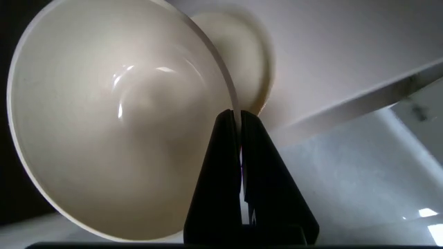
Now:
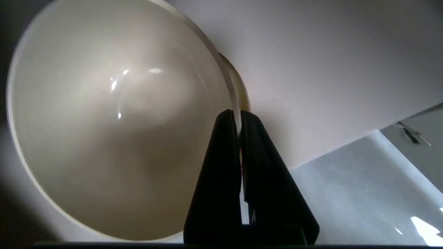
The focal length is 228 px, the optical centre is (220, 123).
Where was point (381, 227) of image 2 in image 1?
[385, 209]
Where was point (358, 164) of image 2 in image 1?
[369, 148]
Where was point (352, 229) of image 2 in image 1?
[357, 210]
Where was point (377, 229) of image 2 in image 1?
[381, 211]
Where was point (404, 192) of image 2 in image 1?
[412, 178]
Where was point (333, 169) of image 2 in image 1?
[344, 152]
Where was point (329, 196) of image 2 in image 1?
[338, 178]
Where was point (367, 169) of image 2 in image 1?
[377, 154]
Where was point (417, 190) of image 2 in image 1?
[425, 177]
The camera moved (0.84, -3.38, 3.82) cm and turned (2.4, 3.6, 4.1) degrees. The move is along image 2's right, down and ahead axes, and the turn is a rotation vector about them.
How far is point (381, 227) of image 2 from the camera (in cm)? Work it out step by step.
In image 1: (385, 209)
Lens distortion: small
Corrected for the turn = (385, 209) rotated by (-2.4, -3.6, -4.1) degrees = (372, 205)
Parallax in y = 205 - 227 = -22 px
Pixels from centre = 205 - 123 = 82 px
Depth = (focal length * move down - pixels from centre * move ahead) / parallax = (228 * (-3.38) - 82 * 3.82) / (-22) = (-770.64 - 313.24) / (-22) = -1083.88 / (-22) = 49.3 cm
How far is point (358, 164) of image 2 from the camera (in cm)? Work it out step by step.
In image 1: (369, 148)
Lens distortion: small
Corrected for the turn = (369, 148) rotated by (-2.4, -3.6, -4.1) degrees = (352, 147)
Parallax in y = 147 - 164 = -17 px
Pixels from centre = 147 - 123 = 24 px
Depth = (focal length * move down - pixels from centre * move ahead) / parallax = (228 * (-3.38) - 24 * 3.82) / (-17) = (-770.64 - 91.68) / (-17) = -862.32 / (-17) = 50.7 cm
